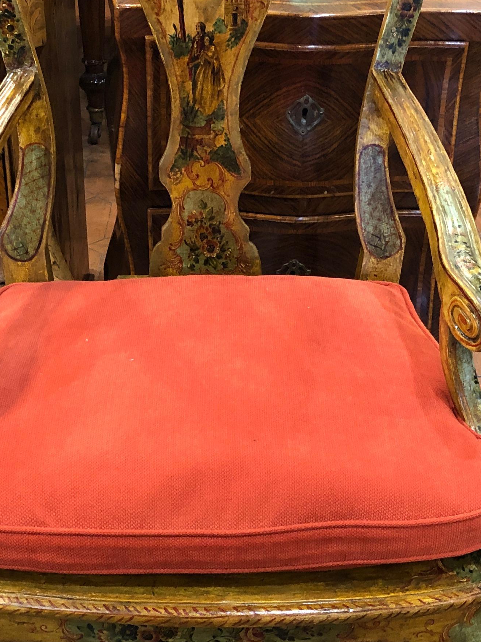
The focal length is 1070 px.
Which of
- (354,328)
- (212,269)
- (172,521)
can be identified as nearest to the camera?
(172,521)

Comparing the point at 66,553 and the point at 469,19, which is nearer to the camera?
the point at 66,553

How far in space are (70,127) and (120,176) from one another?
16.4 inches

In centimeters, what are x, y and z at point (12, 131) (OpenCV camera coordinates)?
(-31, -26, 147)

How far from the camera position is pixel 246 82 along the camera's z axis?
1.73m

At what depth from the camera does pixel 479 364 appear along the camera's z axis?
7.71ft

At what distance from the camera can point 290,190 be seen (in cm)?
183

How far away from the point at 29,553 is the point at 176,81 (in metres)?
0.69

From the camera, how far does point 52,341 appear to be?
4.28 ft

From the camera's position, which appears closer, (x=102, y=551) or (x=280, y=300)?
(x=102, y=551)

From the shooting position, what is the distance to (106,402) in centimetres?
118

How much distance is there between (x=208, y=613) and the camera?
1100 millimetres

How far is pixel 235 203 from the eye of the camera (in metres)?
1.54

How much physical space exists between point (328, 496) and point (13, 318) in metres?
0.50

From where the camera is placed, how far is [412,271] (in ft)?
6.36

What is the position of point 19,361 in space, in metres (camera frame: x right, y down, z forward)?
(-0.26, 0.05, 1.27)

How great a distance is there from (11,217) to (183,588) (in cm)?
60

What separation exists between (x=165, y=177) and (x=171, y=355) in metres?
0.34

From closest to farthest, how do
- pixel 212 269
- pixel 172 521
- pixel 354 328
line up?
pixel 172 521 → pixel 354 328 → pixel 212 269

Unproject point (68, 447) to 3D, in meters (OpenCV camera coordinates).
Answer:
(-0.18, 0.13, 1.12)

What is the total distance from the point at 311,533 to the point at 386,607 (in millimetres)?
123

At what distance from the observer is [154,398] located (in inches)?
46.8

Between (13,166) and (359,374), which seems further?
(13,166)
